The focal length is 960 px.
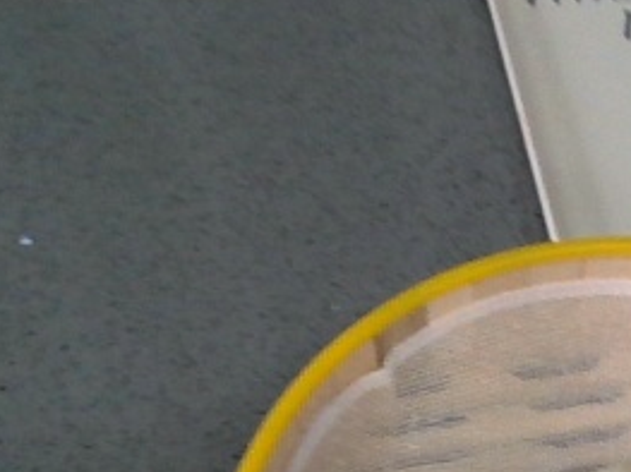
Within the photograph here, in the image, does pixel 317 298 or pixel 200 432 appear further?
pixel 317 298

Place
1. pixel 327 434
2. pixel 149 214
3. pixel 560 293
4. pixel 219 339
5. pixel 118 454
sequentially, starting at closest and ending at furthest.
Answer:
pixel 327 434 < pixel 560 293 < pixel 118 454 < pixel 219 339 < pixel 149 214

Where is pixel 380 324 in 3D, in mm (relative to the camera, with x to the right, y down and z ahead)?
(19, 25, 276)

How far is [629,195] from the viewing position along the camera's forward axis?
398 mm

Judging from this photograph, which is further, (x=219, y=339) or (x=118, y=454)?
(x=219, y=339)

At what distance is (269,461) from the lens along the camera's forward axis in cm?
24.5

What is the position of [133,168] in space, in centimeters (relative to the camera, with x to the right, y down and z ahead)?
(-7.9, -2.8, 45.6)

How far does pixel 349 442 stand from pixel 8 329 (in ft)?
0.556

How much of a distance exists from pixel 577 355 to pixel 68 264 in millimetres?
216

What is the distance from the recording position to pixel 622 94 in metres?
0.454

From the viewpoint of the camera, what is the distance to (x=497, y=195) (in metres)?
0.406

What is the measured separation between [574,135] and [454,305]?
0.583ft

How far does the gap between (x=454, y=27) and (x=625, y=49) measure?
0.295 ft

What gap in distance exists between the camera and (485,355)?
294 millimetres

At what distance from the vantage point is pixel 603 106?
17.66 inches

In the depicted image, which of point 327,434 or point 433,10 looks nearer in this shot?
point 327,434

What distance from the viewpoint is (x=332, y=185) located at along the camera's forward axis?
16.82 inches

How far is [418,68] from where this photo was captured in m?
0.491

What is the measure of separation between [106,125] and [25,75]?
0.068 metres

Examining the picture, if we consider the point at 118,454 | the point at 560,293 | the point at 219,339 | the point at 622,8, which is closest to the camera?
the point at 560,293

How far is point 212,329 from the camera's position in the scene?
0.373 meters

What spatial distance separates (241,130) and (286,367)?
152 millimetres

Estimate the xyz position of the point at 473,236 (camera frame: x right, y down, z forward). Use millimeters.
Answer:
(64, 0, 389)
